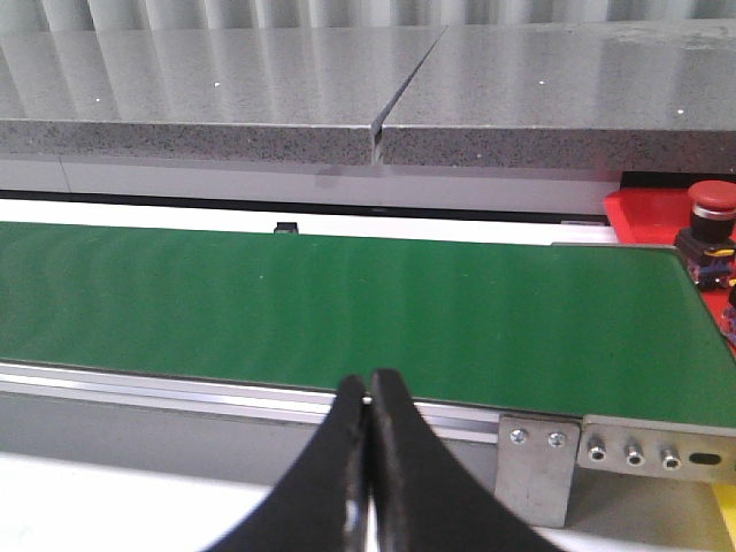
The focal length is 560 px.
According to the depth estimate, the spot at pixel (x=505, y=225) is 0.54 m from the camera.
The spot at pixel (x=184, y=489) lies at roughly 0.31 m from the camera.
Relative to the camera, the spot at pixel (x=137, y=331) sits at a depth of 0.31 m.
